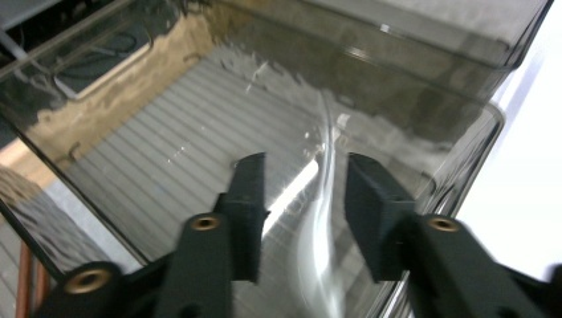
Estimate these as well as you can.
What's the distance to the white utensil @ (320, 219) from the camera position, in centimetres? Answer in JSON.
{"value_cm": 19.2}
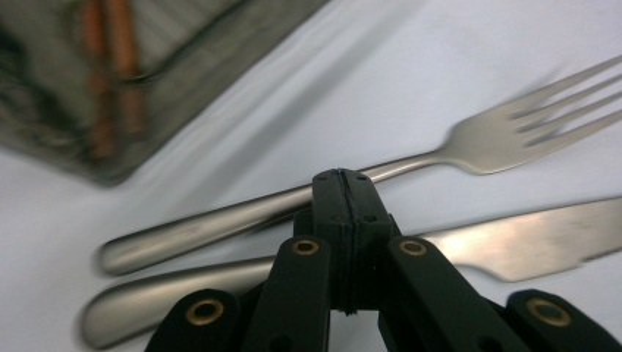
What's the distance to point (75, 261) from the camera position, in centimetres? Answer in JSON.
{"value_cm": 11.3}
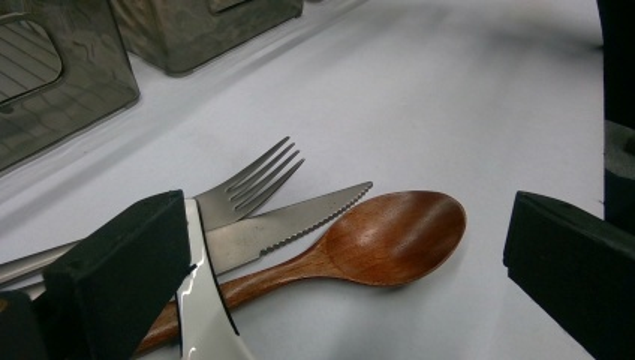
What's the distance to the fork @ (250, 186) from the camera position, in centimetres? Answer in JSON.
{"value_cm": 16.4}
